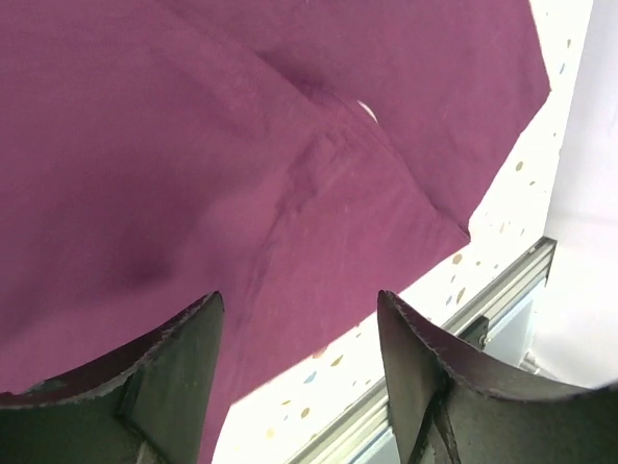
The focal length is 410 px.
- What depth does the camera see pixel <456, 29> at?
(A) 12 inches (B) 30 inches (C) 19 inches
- A
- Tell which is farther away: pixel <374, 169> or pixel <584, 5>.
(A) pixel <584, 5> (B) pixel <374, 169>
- A
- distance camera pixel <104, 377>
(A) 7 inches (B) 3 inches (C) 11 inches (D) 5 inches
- B
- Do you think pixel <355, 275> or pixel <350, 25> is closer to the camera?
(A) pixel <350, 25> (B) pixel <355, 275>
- A
